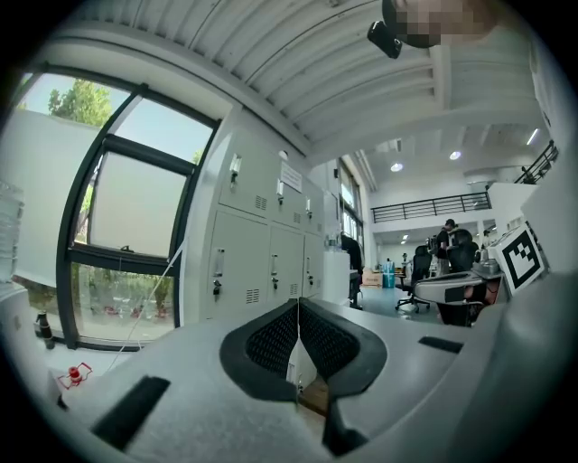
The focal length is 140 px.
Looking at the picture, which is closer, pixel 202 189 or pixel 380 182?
pixel 202 189

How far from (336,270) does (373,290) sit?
336.8 centimetres

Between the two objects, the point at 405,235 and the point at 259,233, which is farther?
the point at 405,235

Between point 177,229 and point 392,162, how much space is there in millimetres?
6666

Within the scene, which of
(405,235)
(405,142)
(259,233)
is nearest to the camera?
(259,233)

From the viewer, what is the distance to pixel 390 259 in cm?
520.8

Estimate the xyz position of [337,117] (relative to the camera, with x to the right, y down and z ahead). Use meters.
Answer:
(0.556, -1.450, 1.381)

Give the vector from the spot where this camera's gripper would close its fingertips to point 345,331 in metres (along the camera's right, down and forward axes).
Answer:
(0.020, 0.000, -0.048)

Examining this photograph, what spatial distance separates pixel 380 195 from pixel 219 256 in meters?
7.076

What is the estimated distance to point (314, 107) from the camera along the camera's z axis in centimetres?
128.1

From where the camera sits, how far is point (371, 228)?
567.3 cm

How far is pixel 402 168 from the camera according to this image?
468.4 cm

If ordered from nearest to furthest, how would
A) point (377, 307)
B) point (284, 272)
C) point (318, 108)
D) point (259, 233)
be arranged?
point (259, 233) → point (284, 272) → point (318, 108) → point (377, 307)

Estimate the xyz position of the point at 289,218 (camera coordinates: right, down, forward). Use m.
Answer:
(-0.022, -0.081, 0.819)

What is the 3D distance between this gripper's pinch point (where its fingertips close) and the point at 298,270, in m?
0.752

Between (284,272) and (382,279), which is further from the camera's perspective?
(382,279)

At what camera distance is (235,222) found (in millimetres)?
548

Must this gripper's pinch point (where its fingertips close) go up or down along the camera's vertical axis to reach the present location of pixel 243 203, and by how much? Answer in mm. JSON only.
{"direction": "up", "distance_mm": 183}

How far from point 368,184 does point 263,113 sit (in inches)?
242.59

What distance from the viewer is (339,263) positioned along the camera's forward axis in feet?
3.957

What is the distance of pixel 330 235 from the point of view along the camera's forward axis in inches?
51.25

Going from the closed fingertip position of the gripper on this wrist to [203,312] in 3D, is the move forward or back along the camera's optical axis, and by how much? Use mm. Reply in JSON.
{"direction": "forward", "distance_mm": 289}

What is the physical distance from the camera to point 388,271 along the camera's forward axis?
152.51 inches

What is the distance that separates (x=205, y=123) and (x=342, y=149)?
1.671m

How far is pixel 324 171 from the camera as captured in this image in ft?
7.799

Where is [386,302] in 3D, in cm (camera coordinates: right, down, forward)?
(196.3, 148.1, 234.6)

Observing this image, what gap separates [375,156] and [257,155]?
564.7 cm
